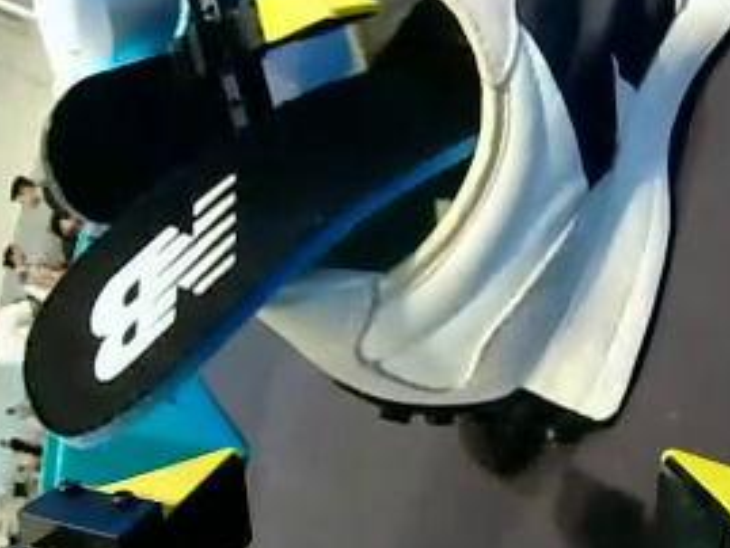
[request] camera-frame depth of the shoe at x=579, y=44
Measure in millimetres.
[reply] Estimated at 144 millimetres.
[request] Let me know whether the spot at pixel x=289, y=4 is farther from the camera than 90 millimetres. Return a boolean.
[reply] True
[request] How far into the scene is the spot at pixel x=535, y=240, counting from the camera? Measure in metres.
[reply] 0.146 metres or so.
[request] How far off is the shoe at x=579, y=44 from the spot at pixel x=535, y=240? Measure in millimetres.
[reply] That's roughly 57 millimetres.
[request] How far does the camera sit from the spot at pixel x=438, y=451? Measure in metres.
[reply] Roughly 0.241 metres from the viewpoint.
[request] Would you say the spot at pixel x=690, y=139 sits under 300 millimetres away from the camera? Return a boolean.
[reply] True
